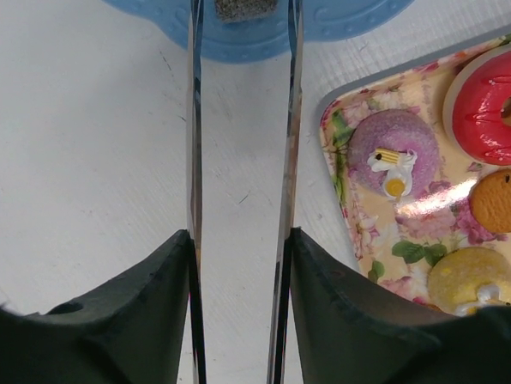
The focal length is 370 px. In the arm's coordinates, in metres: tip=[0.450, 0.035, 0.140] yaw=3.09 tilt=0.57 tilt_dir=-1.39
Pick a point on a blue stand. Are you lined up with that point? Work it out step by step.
Blue stand: at (342, 13)
Going straight down, the gripper lands at: (266, 162)
Error right in the picture ≈ 0.043 m
Error up in the picture ≈ 0.093 m
Picture right, in the arm's axes = (cos(yaw), sin(yaw)) = (cos(3.09), sin(3.09)) = (-0.999, 0.052)
Picture up, in the arm's axes = (-sin(yaw), cos(yaw)) = (-0.052, -0.999)
Move = error right × picture right + error up × picture up = 0.043 × (-0.999, 0.052) + 0.093 × (-0.052, -0.999) = (-0.048, -0.091) m
Target = tip + move = (0.450, 0.035) + (-0.048, -0.091) = (0.402, -0.056) m
Length of the move = √((-0.048)² + (-0.091)²) = 0.103 m
Lined up (within 0.02 m)? 0.103 ≥ 0.02, so no
